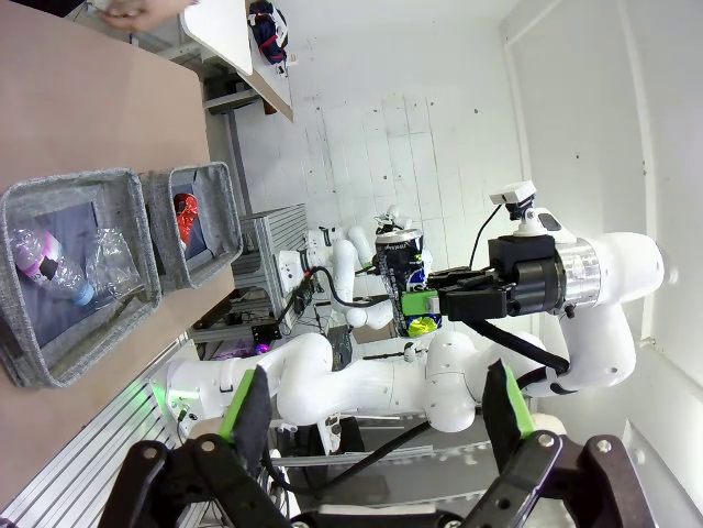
Looking at this photo, would you say the spot at pixel x=175, y=194 is nearer to the camera than the spot at pixel x=600, y=255? Answer yes or no. Answer: No.
What distance separates the spot at pixel x=310, y=189 from the camera? Use meters. Round it. Answer: 3.6 m.
quick check: the spot at pixel x=680, y=251 or the spot at pixel x=645, y=466 closer to cam? Answer: The spot at pixel x=680, y=251.
Which one is closer up, the spot at pixel x=323, y=136 or the spot at pixel x=598, y=166? Answer: The spot at pixel x=598, y=166.
